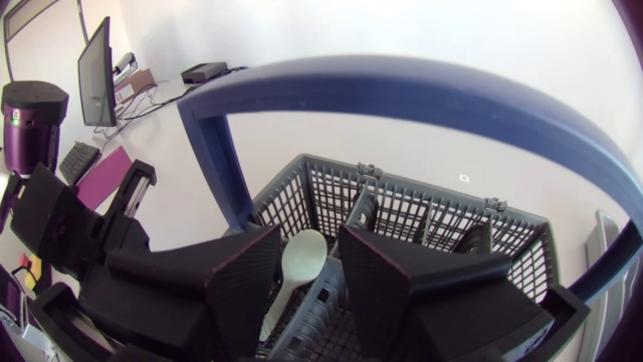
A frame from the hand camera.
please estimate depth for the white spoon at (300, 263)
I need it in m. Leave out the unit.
0.117
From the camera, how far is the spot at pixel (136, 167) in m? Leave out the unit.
0.138
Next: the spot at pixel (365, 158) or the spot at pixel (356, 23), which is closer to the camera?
spot at pixel (365, 158)
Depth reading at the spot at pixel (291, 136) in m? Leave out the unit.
0.426
